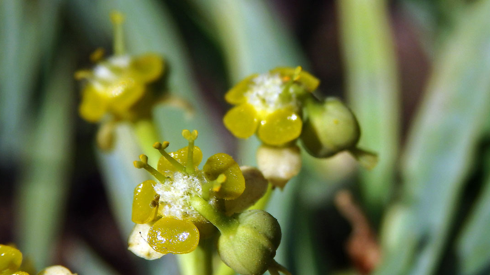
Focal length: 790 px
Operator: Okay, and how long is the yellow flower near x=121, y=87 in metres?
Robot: 0.011 m.
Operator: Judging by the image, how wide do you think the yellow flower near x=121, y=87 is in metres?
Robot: 0.007 m.
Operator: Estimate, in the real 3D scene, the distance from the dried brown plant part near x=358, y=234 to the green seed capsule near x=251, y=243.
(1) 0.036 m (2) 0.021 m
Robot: 1
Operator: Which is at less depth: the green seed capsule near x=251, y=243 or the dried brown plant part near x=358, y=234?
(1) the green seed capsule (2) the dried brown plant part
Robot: 1
